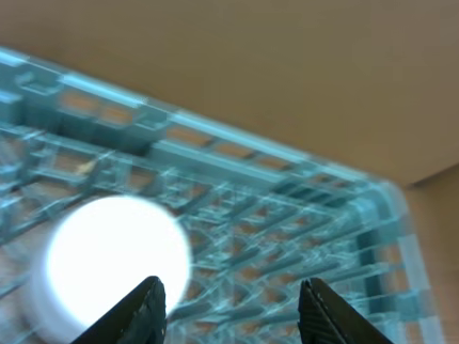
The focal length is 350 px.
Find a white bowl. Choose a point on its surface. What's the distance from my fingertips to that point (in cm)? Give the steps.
Where the fingertips would meet: pixel (230, 295), depth ≈ 9.5 cm
White bowl: pixel (115, 261), depth ≈ 23.7 cm
Ahead = object depth − fingertip depth = 23.7 − 9.5 = 14.2 cm
Right of the fingertips ≈ -7.9 cm
Down from the fingertips ≈ 2.9 cm
Total distance = √(ahead² + right² + down²) = √(14.2² + (-7.9)² + 2.9²) = 16.5 cm
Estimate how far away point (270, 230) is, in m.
0.420
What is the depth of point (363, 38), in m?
0.378
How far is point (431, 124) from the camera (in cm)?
52.4
